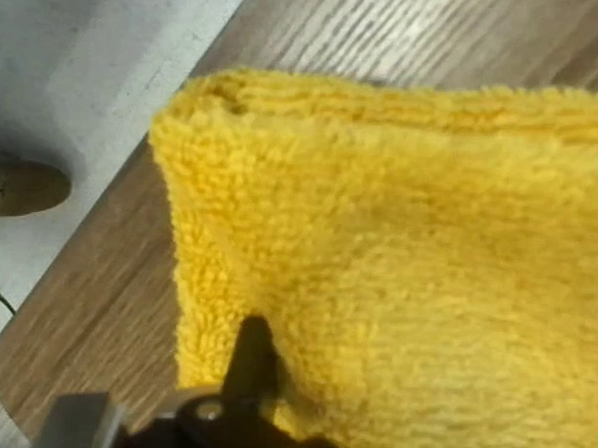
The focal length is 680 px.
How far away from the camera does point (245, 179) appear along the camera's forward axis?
147mm

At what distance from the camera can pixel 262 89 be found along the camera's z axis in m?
0.15

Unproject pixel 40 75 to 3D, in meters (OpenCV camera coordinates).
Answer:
(-0.384, -0.220, 1.065)

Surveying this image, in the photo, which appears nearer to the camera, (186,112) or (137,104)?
(186,112)

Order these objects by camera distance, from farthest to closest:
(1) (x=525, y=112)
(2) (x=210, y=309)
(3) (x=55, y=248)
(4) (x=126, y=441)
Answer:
(3) (x=55, y=248)
(2) (x=210, y=309)
(1) (x=525, y=112)
(4) (x=126, y=441)

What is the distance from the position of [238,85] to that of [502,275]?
70mm

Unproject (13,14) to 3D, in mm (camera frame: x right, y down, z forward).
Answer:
(-421, -310, 1066)

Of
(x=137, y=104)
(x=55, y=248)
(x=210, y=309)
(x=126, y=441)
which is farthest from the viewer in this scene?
(x=55, y=248)

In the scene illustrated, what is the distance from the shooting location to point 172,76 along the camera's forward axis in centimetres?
96.1

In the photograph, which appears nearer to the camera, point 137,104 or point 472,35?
point 472,35

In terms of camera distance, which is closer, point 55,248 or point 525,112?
point 525,112

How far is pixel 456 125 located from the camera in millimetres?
136

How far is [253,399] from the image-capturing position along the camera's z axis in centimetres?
12.1

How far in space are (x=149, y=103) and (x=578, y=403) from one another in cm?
91.4

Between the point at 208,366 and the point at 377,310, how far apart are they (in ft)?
0.16

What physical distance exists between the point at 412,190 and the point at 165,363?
92 mm

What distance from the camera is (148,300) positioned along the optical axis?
189mm

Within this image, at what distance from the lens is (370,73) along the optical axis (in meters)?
0.15

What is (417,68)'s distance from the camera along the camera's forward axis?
0.14 meters

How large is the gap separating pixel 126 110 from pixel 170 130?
893 millimetres

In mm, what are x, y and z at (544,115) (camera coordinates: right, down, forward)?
(47, -21, 130)

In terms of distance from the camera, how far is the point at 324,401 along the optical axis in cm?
15.1
